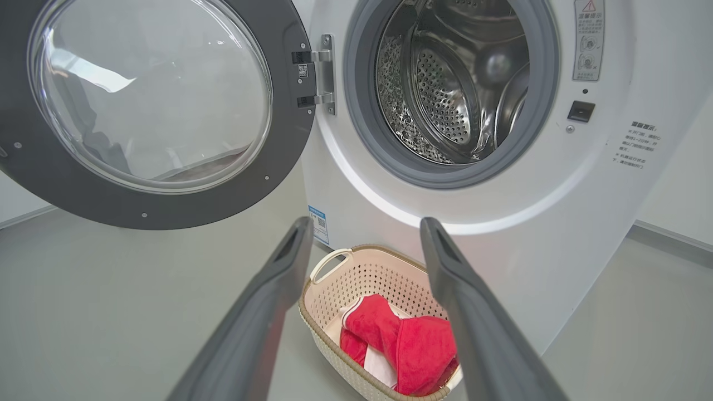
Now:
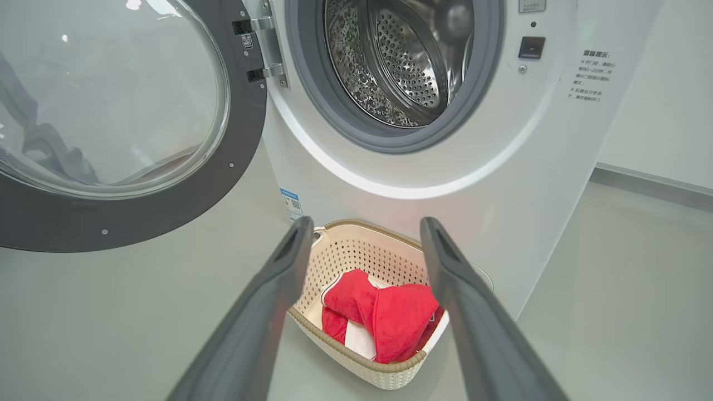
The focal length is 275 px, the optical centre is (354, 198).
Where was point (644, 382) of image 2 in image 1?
out of view
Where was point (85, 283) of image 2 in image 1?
[106, 275]
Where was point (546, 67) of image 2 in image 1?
[593, 130]
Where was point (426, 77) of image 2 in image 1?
[460, 115]
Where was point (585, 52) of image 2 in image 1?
[633, 123]
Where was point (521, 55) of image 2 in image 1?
[570, 117]
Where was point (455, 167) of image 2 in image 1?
[491, 209]
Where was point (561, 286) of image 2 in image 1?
[578, 335]
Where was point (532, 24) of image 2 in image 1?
[584, 91]
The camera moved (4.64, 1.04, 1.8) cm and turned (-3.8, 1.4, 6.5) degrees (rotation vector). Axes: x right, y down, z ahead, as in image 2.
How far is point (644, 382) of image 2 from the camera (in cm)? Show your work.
Match in image 1: out of view, so can't triangulate
Depth ≈ 38.6 cm
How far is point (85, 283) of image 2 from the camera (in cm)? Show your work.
Match in image 1: (106, 275)
Lens distortion: too large to triangulate
Depth ≈ 63.5 cm
